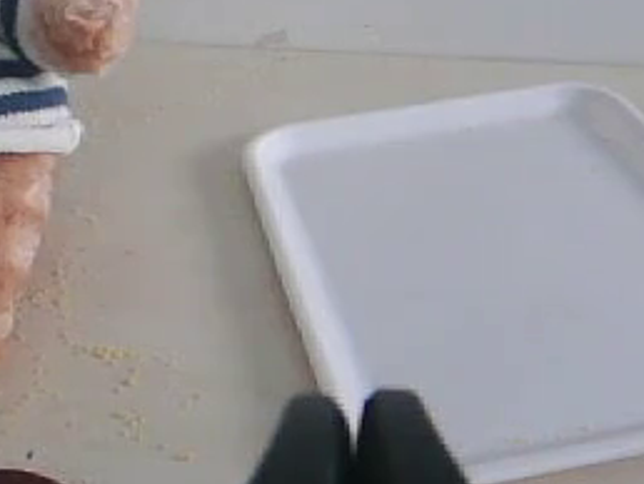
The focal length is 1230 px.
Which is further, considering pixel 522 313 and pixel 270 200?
pixel 270 200

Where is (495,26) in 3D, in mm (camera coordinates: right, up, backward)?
(97, 121, -680)

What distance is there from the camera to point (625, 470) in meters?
0.411

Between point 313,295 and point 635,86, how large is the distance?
0.257m

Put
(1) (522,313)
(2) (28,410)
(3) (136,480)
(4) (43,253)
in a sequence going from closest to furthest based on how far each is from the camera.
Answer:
(3) (136,480) < (2) (28,410) < (1) (522,313) < (4) (43,253)

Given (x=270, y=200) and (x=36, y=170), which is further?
(x=270, y=200)

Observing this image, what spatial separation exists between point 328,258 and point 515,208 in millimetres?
92

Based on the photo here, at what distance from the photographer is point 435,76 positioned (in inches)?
26.63

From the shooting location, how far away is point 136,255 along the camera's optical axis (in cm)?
53.6

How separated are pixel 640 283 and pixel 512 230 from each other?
6.3cm

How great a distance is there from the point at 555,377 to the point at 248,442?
0.114 metres

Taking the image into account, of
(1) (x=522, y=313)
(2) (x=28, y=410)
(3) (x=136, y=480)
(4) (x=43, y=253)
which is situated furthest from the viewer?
(4) (x=43, y=253)

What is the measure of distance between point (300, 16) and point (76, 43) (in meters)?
0.302

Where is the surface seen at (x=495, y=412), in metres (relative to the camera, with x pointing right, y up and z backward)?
(0.061, -0.060, -0.435)

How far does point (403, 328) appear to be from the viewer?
1.569 feet

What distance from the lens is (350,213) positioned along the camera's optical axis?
55.2cm

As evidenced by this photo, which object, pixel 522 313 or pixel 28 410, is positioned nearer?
pixel 28 410

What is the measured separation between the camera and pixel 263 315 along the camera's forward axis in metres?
0.494

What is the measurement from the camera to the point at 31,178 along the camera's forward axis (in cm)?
46.3

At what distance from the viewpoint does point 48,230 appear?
1.828 ft

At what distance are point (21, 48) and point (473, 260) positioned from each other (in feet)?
0.664

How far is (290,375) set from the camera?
46.2 centimetres

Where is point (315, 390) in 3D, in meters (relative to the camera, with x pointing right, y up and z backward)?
(-0.002, -0.054, -0.451)
